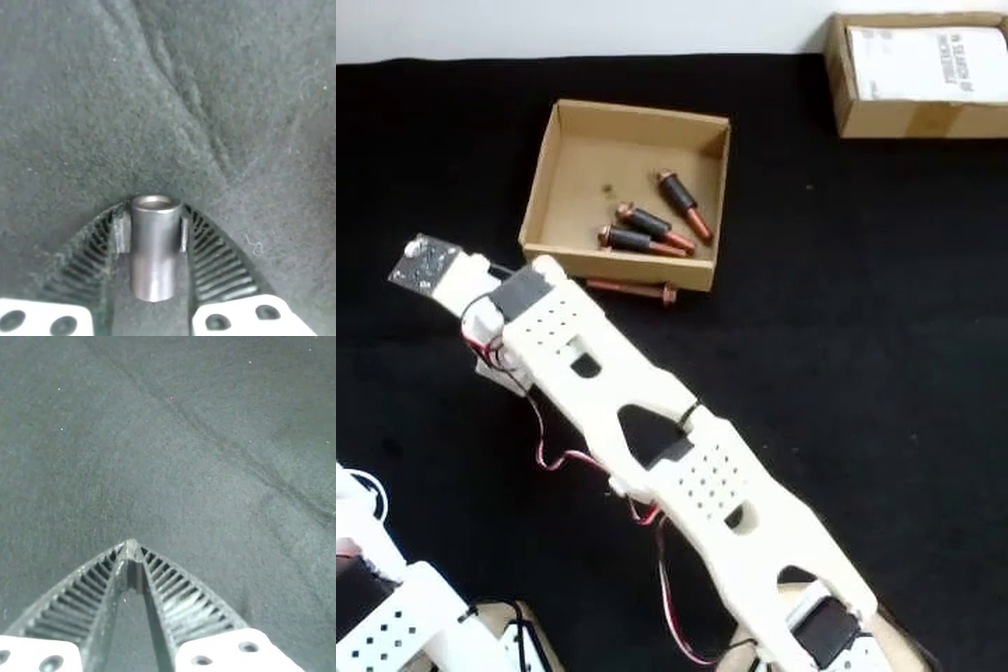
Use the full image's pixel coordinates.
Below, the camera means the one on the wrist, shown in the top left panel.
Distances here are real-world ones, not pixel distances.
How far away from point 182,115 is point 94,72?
1.58 inches

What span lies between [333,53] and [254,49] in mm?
33

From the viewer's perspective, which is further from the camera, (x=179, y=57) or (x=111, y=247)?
(x=179, y=57)

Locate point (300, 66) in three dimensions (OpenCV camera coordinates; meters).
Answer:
(0.055, -0.042, 0.134)

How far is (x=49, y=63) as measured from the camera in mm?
126

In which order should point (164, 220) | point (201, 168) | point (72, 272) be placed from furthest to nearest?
point (201, 168) > point (164, 220) > point (72, 272)

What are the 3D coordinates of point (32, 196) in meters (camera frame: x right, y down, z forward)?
(-0.060, 0.012, 0.140)

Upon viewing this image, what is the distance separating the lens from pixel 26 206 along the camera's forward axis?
0.461 ft

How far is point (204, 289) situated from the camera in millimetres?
88

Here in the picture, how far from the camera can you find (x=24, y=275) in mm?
149

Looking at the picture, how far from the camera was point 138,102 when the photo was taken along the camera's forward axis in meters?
0.133

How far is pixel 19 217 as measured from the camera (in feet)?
0.465

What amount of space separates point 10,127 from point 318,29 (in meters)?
0.133

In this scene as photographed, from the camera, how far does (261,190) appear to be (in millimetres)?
149

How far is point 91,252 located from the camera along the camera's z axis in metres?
0.098

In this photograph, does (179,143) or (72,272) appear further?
(179,143)

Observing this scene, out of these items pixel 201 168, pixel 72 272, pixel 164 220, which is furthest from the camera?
pixel 201 168

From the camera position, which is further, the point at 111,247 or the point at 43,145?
the point at 43,145

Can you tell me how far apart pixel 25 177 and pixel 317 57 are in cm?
13.4

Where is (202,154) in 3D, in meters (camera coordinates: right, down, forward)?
(0.015, -0.006, 0.142)

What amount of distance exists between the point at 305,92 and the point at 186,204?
7.0 cm

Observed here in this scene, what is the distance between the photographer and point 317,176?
14.7 cm

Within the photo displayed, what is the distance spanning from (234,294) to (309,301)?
4.11 inches
